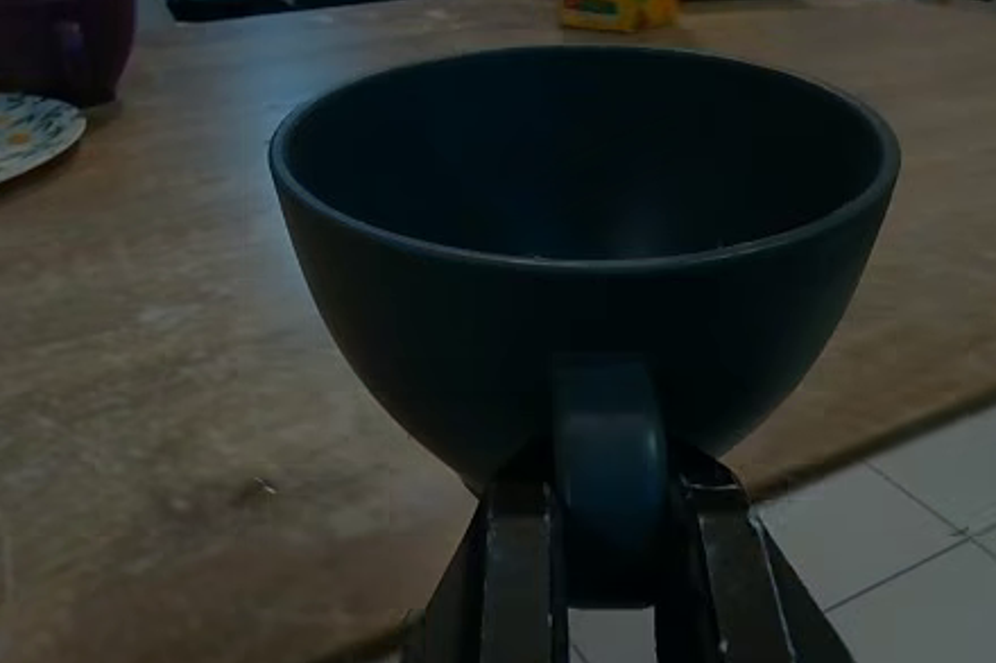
[request] Before I do anything, I need to know how wide the handle at <612, 469> is. Measure in metres. Answer in a sentence.
[reply] That'd be about 0.011 m.
[request] Work out which of the handle at <612, 469> and the dark mug at <53, 32> is closer to the camera. Answer in a sentence.
[reply] The nearer one is the handle.
[request] If you measured the handle at <612, 469> with a tape, what would you get along its longest side, in metres? Tell me briefly.
[reply] Maybe 0.028 m.
